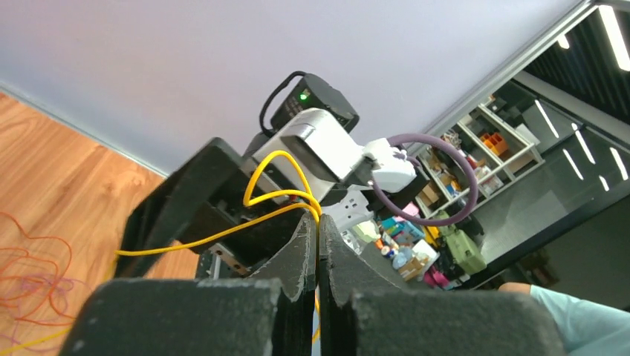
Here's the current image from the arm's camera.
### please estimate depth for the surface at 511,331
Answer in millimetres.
31 mm

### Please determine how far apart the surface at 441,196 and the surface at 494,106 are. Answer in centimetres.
156.4 cm

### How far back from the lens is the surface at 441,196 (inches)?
185.7 in

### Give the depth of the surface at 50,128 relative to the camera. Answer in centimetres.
59.4 cm

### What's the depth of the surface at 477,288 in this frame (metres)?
3.972 m

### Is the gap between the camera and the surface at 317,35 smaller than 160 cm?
yes

